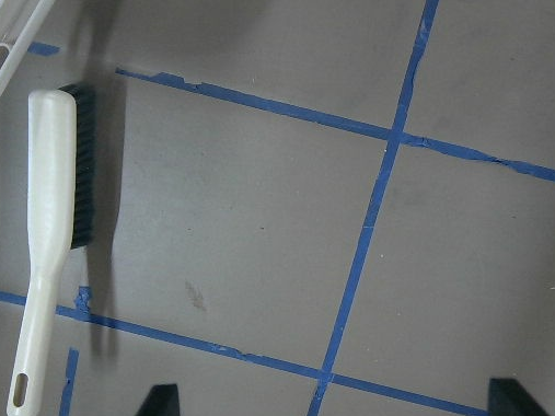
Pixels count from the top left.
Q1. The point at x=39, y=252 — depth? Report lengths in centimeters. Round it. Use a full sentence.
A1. From the lens, the point at x=39, y=252 is about 43 centimeters away.

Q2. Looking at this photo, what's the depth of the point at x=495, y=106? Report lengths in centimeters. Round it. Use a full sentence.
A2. The point at x=495, y=106 is at a depth of 43 centimeters.

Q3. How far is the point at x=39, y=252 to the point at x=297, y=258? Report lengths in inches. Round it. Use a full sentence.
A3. The point at x=297, y=258 lies at a distance from the point at x=39, y=252 of about 9 inches.

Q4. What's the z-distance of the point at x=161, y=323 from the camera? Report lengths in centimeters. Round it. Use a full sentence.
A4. The point at x=161, y=323 appears at a camera distance of 50 centimeters.

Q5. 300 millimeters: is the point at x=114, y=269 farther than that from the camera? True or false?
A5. true

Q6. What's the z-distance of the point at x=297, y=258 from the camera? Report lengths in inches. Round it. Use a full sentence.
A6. The point at x=297, y=258 sits 19 inches from the camera.

